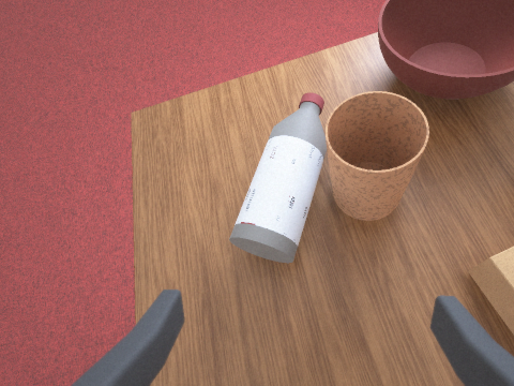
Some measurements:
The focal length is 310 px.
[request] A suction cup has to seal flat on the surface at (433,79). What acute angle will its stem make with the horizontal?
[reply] 6°
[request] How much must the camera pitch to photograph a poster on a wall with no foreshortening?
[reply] 60°
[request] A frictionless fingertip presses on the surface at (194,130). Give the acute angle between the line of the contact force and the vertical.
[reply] 0°
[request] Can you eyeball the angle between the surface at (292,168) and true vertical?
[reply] 66°
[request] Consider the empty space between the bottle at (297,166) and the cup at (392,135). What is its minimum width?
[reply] 12 mm
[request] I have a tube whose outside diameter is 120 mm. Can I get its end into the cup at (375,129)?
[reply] nope
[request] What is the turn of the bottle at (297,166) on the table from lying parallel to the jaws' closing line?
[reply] 74°
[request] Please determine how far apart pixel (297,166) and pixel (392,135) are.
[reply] 104 mm
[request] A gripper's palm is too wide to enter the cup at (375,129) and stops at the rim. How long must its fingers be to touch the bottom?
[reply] 114 mm
